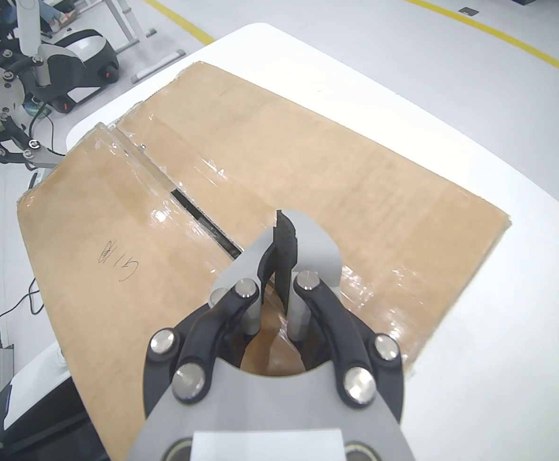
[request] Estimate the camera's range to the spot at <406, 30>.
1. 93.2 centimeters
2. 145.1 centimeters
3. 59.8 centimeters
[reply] 2.
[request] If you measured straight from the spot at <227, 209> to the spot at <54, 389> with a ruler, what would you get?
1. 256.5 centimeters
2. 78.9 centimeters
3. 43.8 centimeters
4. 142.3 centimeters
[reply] 2.
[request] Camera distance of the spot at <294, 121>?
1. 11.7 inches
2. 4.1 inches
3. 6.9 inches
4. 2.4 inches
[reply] 3.
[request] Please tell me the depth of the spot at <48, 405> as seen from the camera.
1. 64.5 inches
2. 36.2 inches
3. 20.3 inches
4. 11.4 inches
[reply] 3.
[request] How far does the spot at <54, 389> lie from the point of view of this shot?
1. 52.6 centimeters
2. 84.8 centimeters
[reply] 1.
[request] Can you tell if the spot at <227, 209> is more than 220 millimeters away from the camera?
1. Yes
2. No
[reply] 2.
